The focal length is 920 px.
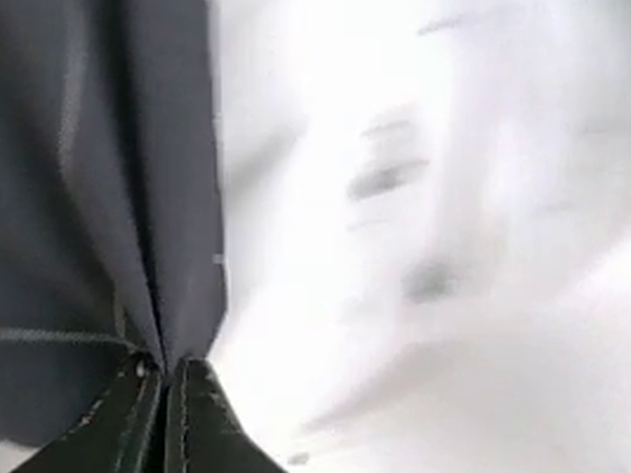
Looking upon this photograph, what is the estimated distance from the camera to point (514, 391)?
0.440 m

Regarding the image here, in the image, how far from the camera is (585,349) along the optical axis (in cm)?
45.5

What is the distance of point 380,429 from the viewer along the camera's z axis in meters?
0.416

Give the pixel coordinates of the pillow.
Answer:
(570, 170)

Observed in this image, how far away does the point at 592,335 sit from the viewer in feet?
1.502

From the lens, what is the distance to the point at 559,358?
0.450 metres

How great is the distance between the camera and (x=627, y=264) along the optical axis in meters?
0.471
